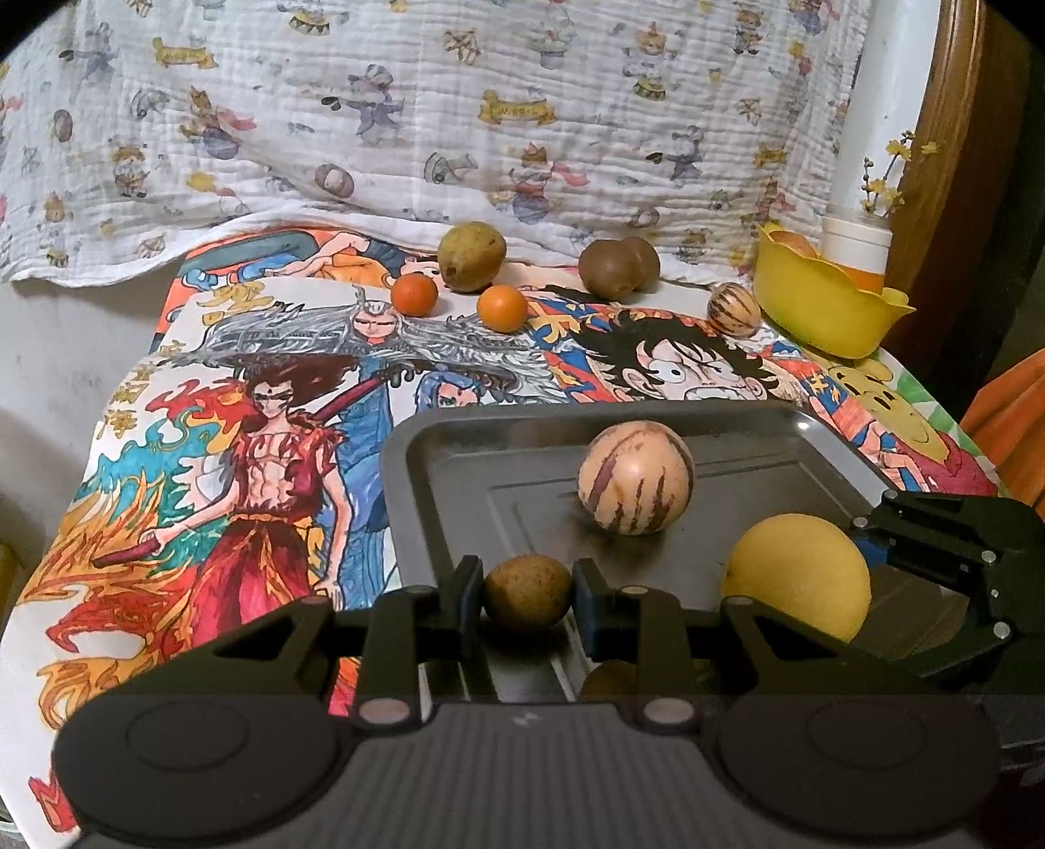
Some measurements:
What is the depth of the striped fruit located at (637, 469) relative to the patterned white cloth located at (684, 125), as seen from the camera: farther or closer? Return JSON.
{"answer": "closer"}

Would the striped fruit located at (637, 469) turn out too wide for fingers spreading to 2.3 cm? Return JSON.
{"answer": true}

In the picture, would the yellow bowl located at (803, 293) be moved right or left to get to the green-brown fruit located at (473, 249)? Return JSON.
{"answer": "left"}

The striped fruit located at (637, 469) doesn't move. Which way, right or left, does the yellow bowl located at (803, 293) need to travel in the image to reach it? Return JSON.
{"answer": "left"}

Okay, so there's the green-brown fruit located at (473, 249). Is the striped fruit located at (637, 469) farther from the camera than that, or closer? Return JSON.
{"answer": "closer"}

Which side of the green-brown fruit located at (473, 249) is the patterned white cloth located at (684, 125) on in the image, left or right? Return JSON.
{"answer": "right"}

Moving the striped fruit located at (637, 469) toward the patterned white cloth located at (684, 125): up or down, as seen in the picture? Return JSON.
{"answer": "up"}

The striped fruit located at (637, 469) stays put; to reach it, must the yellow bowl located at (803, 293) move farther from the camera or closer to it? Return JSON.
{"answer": "closer"}

